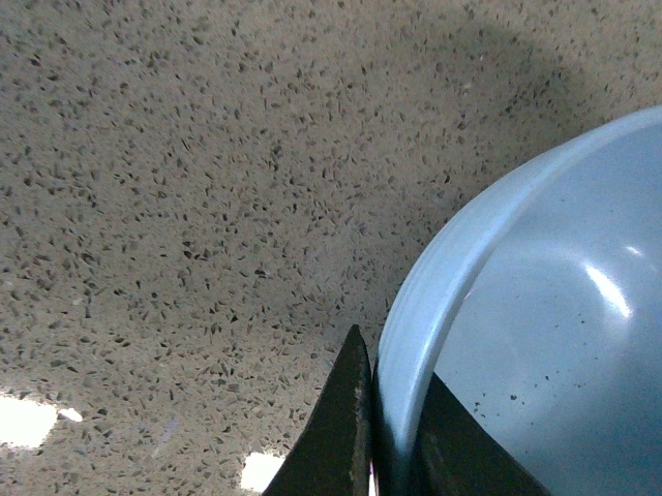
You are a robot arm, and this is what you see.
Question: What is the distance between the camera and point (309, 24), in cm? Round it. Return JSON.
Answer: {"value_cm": 14}

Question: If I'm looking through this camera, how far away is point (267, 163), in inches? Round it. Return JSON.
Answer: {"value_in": 5}

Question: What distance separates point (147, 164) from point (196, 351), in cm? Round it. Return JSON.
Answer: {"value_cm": 6}

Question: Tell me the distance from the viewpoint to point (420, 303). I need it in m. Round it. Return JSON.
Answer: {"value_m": 0.07}

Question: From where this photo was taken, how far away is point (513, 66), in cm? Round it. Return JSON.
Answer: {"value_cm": 15}

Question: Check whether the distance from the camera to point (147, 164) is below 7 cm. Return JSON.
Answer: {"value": false}

